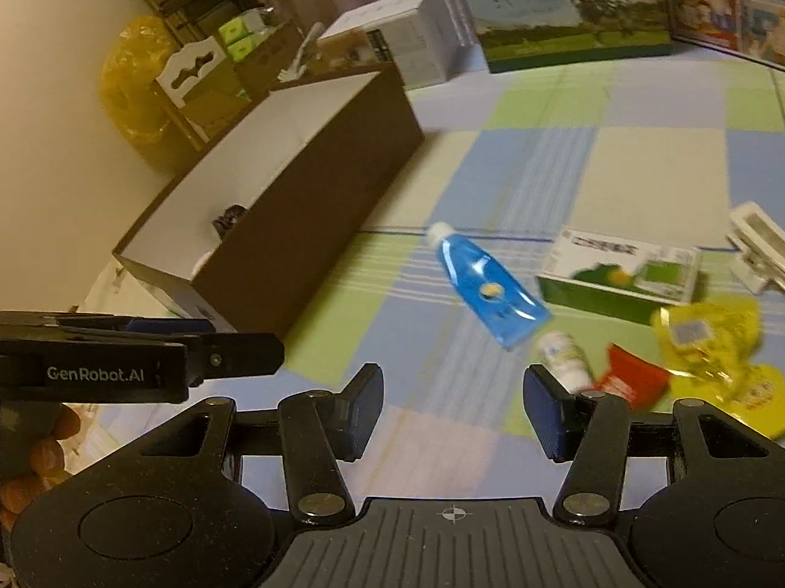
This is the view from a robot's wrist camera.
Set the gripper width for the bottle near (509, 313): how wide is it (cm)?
That'd be about 4.0 cm.

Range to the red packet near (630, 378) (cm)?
About 24.7 cm from the camera.

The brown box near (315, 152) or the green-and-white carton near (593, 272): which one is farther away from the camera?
The brown box, it's more distant.

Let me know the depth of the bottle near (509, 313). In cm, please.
It's roughly 33.3 cm from the lens.

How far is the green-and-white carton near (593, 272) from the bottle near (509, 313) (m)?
The distance is about 0.070 m.

